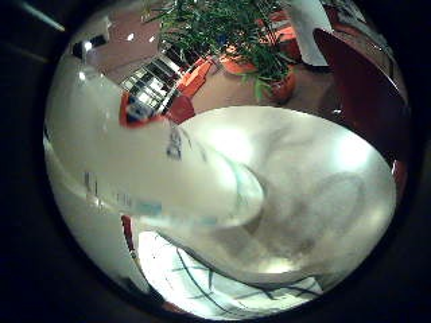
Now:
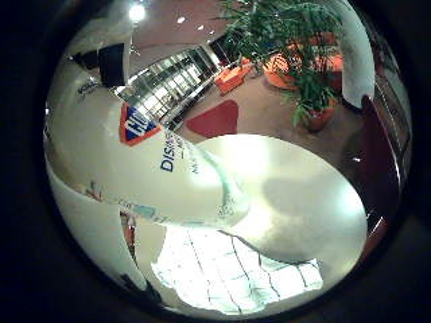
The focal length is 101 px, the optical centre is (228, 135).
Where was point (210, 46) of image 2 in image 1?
[167, 55]
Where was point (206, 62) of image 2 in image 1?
[166, 72]
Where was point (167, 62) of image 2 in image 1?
[128, 83]
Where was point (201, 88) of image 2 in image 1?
[167, 99]
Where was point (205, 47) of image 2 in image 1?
[162, 58]
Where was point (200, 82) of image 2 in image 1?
[165, 94]
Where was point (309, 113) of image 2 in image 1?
[270, 85]
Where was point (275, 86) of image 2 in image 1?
[236, 75]
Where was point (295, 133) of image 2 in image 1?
hidden
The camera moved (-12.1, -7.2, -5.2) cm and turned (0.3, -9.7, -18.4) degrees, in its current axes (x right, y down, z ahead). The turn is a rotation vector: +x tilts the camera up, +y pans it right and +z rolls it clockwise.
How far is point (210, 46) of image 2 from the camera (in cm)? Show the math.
Same point in image 1: (167, 55)
Lens distortion: too large to triangulate
Estimated depth ≈ 494.7 cm
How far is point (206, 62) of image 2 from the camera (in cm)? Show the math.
Same point in image 1: (166, 72)
Lens distortion: too large to triangulate
Estimated depth ≈ 545.2 cm
